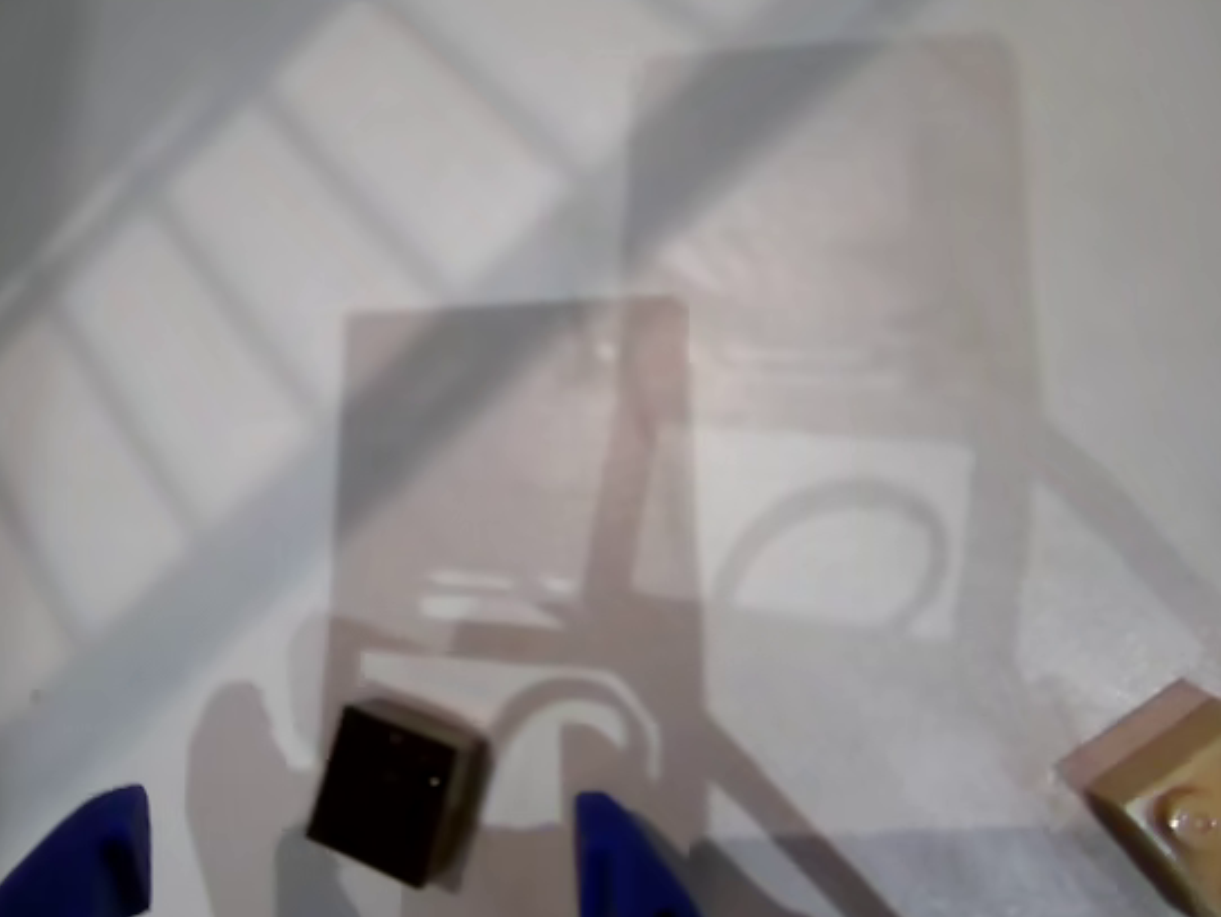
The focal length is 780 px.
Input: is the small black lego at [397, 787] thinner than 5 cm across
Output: Yep
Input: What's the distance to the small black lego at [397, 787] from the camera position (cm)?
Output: 9.1 cm
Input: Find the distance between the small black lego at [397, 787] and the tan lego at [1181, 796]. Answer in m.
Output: 0.079 m
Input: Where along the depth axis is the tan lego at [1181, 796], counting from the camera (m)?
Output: 0.070 m
